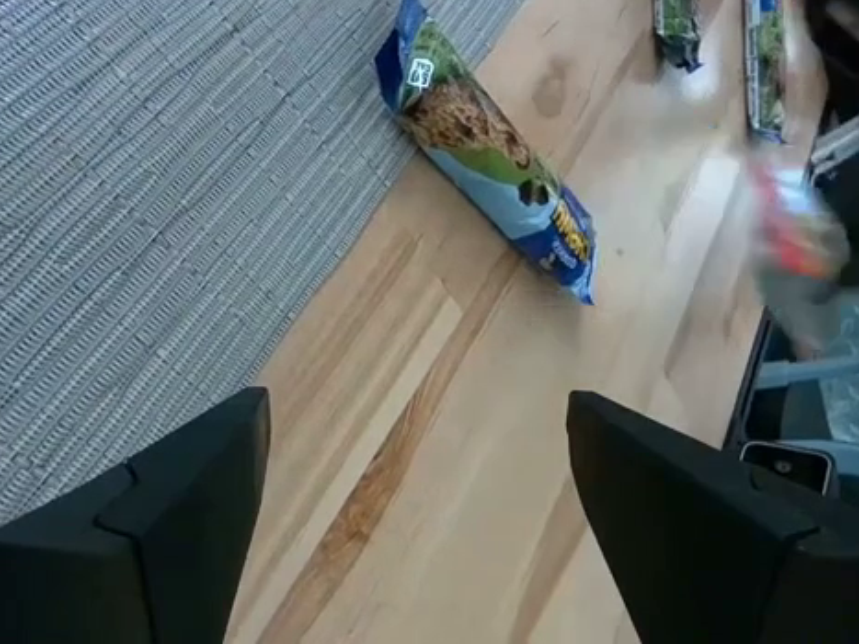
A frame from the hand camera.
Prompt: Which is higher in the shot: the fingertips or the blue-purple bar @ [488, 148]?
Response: the blue-purple bar @ [488, 148]

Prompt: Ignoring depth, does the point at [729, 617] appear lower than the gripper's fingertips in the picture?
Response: yes

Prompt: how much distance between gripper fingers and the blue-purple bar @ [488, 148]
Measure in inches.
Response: 4.4 inches

